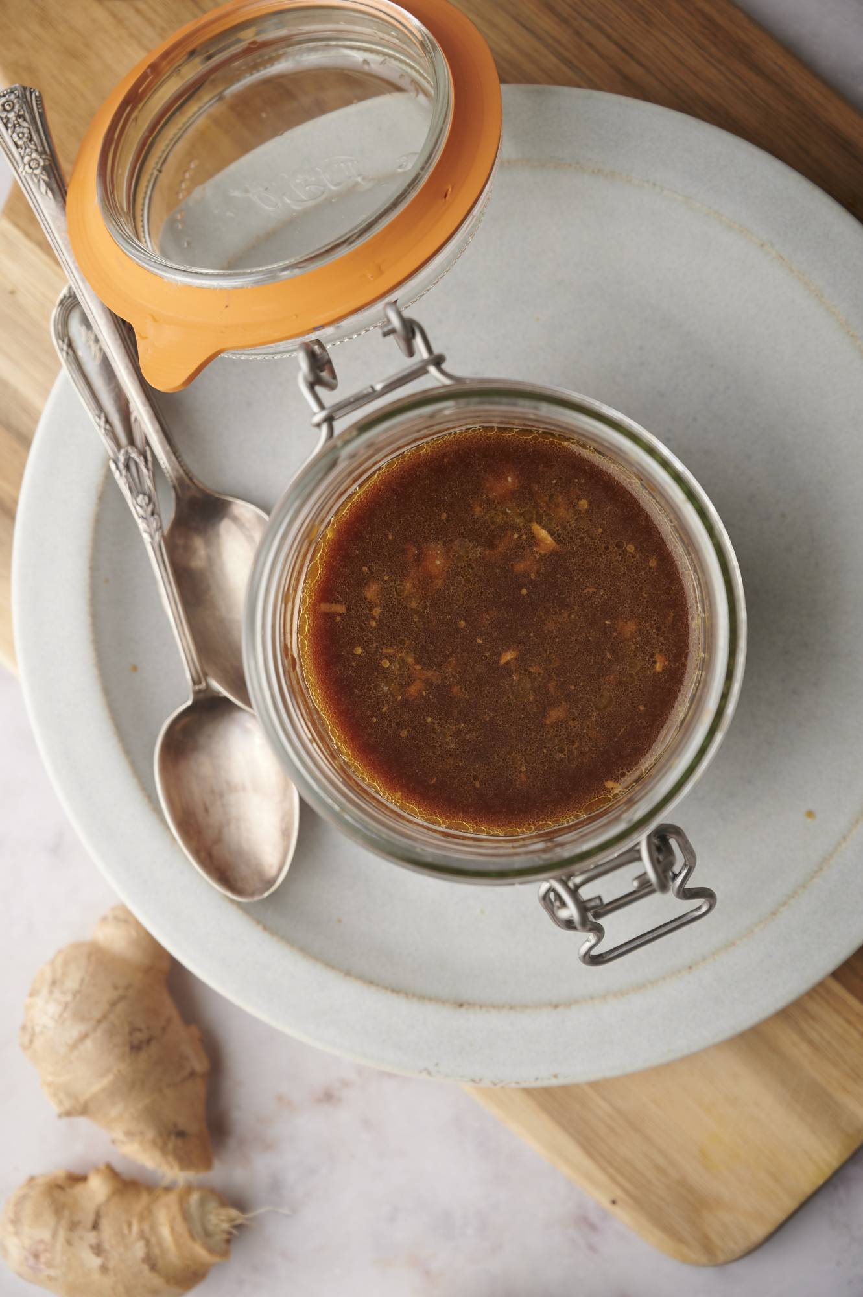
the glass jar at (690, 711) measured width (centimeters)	10.1
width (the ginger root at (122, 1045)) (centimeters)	4.1
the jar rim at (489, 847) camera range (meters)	0.277
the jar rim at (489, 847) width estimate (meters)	0.100
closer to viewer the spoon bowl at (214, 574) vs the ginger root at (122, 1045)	spoon bowl
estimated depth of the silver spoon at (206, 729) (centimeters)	30.3
